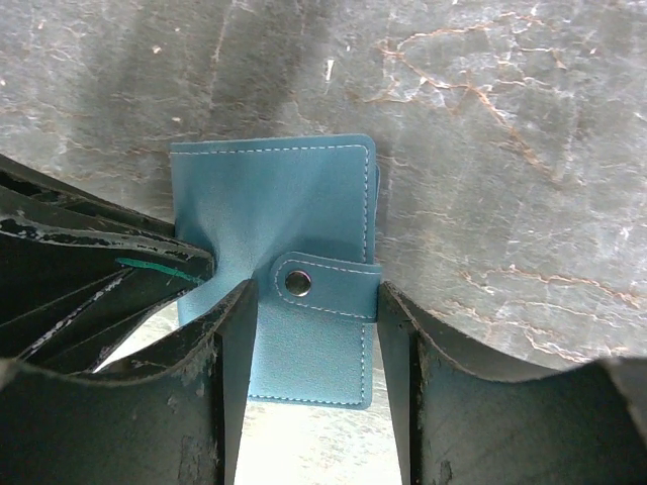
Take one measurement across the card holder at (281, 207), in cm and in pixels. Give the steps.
Real size ≈ 10.0 cm
Edge pixels: (273, 138), (285, 401)
Size in the image = √((285 − 273)² + (401 − 138)²) = 263 px
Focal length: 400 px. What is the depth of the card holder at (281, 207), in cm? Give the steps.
Distance from the camera = focal length × real size ÷ size in the image = 400 × 10.0 ÷ 263 = 15.2 cm
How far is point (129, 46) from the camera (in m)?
0.148
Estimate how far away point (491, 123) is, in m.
0.148
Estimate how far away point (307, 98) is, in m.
0.150
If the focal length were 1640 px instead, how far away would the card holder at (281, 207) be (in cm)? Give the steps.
Distance from the camera = focal length × real size ÷ size in the image = 1640 × 10.0 ÷ 263 = 62.4 cm
